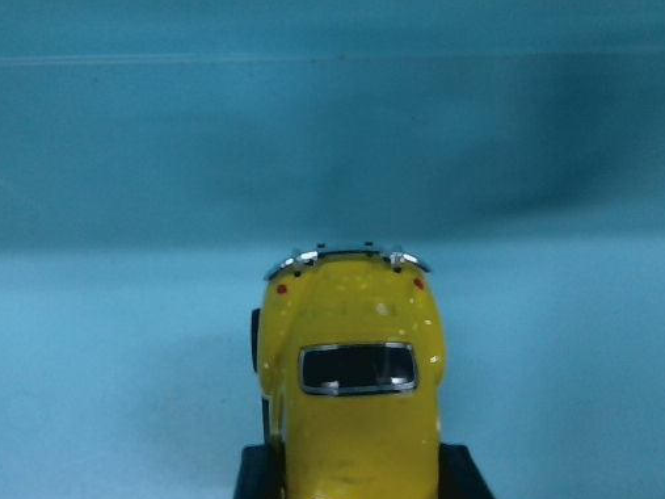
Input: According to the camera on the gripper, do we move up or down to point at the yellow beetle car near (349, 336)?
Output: up
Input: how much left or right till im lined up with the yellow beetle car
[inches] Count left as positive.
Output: 0.1
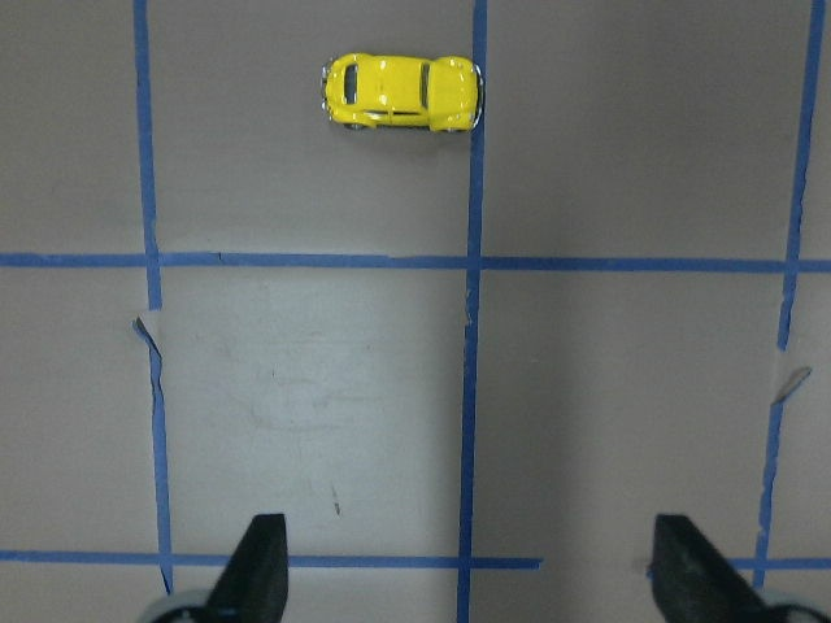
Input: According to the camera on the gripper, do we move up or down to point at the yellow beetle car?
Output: up
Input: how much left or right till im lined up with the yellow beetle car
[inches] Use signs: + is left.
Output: 1.9
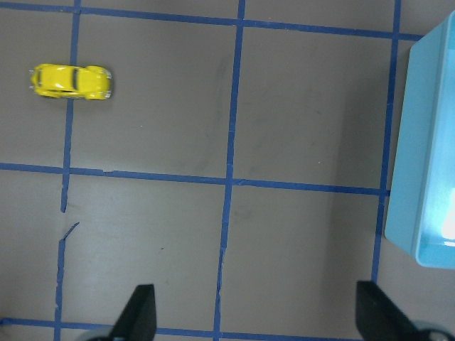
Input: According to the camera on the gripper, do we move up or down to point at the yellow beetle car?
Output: up
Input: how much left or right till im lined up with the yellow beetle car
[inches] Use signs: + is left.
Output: 10.3
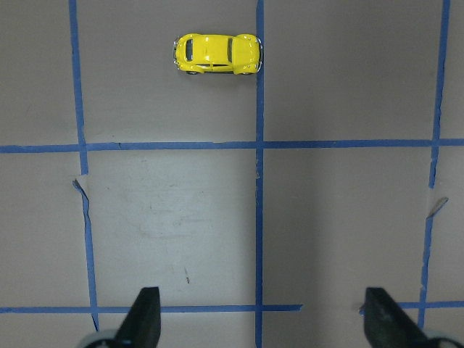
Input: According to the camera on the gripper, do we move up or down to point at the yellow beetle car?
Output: up
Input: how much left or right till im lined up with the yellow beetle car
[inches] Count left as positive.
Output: 2.2
